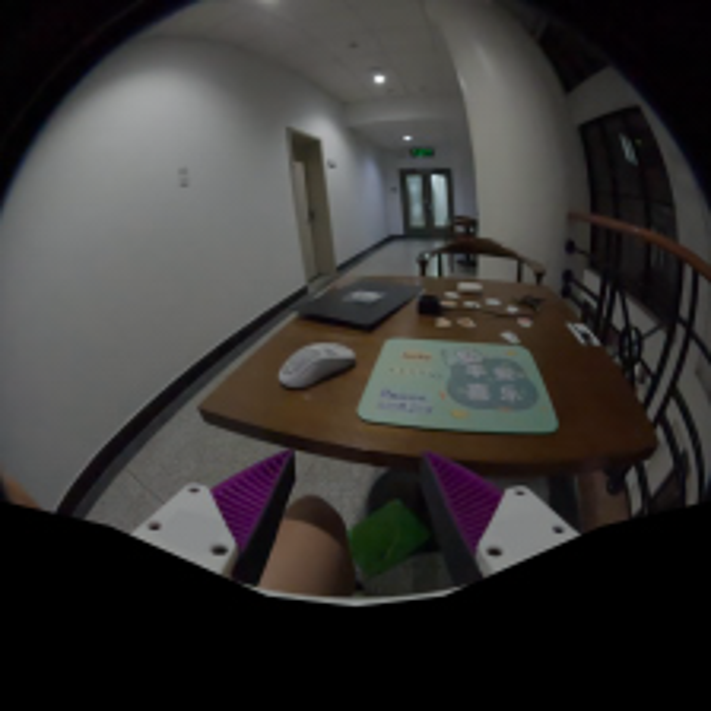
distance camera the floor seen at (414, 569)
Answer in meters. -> 0.698 m
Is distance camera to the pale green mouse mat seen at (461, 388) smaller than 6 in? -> nope
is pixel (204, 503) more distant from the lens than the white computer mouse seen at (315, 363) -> nope
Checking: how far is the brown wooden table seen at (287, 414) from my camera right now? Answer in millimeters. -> 349 mm
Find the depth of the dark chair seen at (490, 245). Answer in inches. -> 50.6 in
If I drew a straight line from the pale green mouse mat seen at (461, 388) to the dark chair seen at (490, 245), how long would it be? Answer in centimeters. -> 126.3 cm
